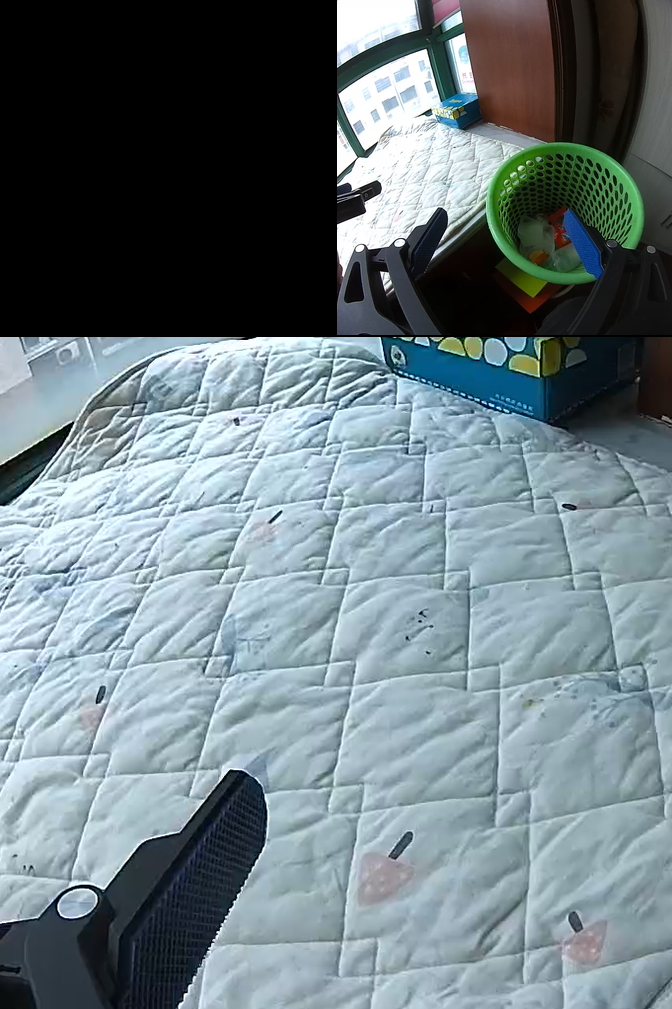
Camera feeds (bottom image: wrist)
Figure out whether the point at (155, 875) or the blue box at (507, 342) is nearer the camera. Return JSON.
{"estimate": "point at (155, 875)"}

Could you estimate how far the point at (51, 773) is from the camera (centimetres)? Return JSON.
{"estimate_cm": 34.5}

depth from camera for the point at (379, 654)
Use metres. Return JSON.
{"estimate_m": 0.342}

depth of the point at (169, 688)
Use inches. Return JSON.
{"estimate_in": 14.3}

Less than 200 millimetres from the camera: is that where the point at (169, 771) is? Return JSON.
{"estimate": false}

